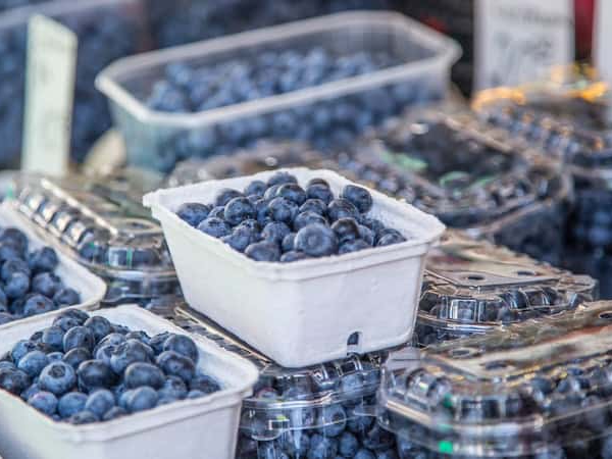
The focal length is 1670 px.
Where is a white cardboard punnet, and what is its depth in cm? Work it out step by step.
Pixel: (302, 287)
Opposite edges: (173, 260), (418, 297)
Span in the image = √((418 - 173)² + (297 - 260)²) = 248 px
True span ≈ 10.5 cm
Distance = focal length · true span / span in the image = 1670 · 10.5 / 248 = 70.7 cm
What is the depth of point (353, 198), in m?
0.742
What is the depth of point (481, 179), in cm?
89.6
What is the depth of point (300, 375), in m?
0.707
